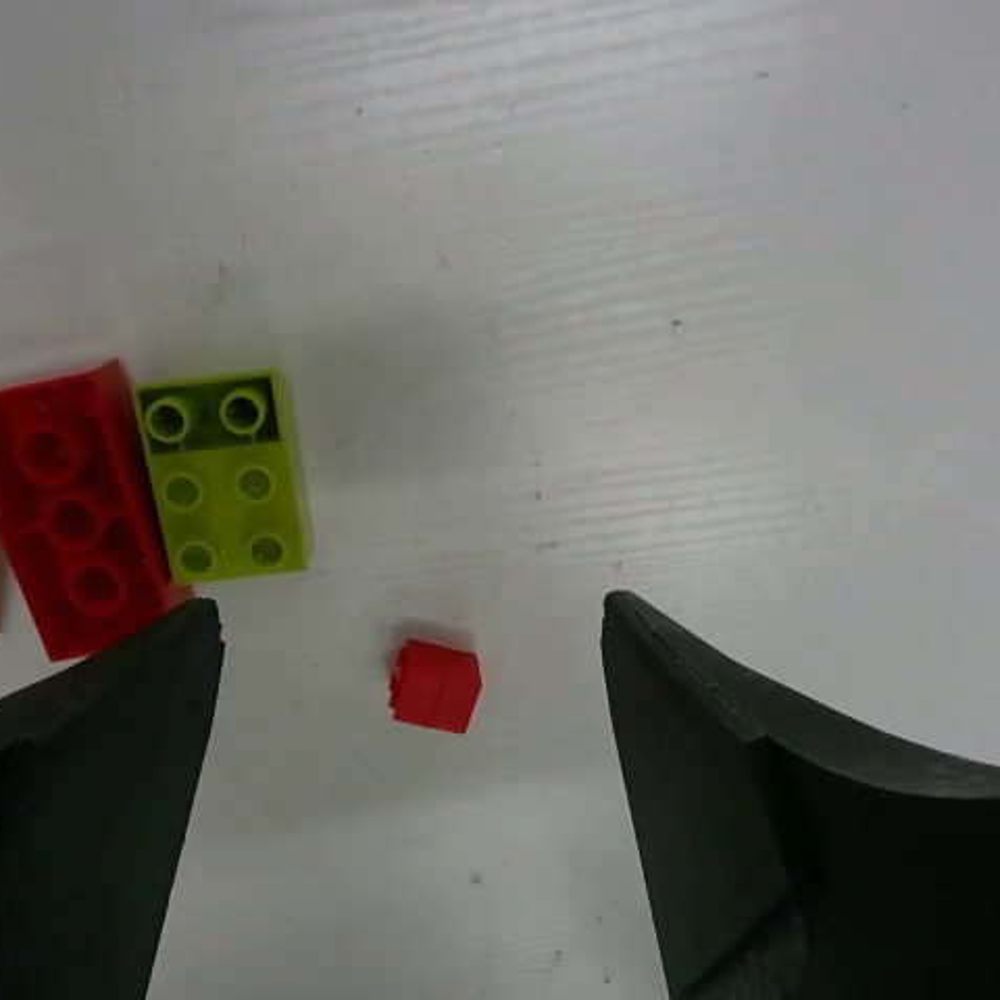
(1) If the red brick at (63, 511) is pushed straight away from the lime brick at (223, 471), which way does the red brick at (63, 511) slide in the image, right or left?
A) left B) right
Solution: A
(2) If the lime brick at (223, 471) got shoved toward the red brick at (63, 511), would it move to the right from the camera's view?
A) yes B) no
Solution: B
